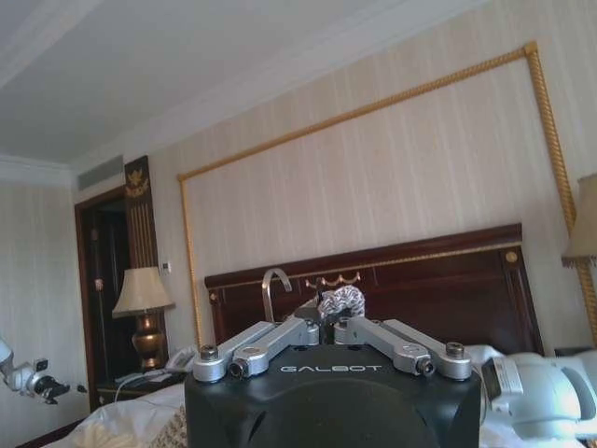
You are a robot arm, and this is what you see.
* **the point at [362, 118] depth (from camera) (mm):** 2112
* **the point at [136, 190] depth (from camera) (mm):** 3099
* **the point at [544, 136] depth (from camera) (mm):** 1661
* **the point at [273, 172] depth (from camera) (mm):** 2411
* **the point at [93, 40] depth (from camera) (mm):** 1959
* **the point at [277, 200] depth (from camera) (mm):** 2391
